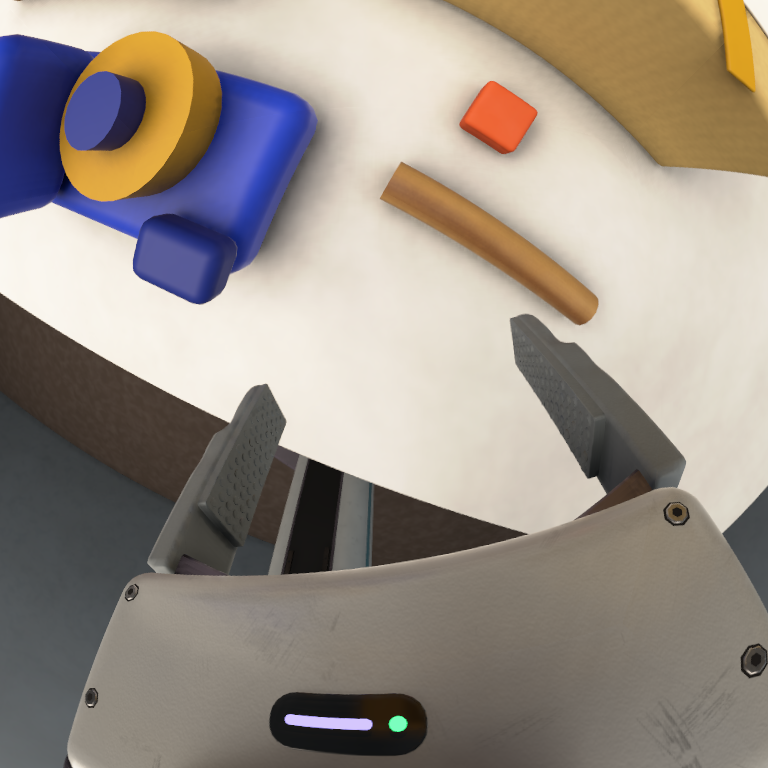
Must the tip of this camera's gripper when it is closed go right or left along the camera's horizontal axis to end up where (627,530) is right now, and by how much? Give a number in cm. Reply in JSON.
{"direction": "right", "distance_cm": 3.0}

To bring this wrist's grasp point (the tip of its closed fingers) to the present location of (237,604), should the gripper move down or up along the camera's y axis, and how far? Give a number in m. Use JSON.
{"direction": "down", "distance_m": 0.039}

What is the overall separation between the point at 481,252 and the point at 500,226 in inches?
0.89

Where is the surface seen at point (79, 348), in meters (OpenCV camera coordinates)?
(-1.288, -0.150, 1.100)

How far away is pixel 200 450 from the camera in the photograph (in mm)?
1350

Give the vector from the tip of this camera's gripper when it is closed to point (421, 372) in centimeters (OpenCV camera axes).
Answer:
(2.9, -0.5, 15.1)

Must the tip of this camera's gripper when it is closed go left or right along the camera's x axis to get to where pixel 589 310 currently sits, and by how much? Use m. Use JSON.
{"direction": "right", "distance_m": 0.155}

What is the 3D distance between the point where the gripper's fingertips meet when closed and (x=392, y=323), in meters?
0.136

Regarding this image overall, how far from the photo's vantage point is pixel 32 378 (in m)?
1.173

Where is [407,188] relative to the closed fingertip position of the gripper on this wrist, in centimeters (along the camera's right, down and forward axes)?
(1.2, -11.8, 5.1)

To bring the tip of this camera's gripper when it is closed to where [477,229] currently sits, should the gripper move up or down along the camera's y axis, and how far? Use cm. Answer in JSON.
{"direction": "up", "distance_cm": 9.6}

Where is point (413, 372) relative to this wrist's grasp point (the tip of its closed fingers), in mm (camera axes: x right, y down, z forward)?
(22, -5, 151)

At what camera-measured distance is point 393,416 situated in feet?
1.049

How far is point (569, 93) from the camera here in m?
0.175

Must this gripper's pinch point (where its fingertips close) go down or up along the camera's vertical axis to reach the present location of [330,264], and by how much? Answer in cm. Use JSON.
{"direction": "up", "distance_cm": 8.5}

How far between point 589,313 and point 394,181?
172 mm

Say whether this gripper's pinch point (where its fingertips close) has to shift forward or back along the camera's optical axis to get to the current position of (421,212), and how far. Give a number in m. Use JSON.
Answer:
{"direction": "forward", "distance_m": 0.062}

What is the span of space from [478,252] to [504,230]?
2.4 centimetres

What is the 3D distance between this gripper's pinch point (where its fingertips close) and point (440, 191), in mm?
134

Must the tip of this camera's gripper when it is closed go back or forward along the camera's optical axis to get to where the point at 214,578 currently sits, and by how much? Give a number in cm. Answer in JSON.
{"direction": "back", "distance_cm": 9.5}
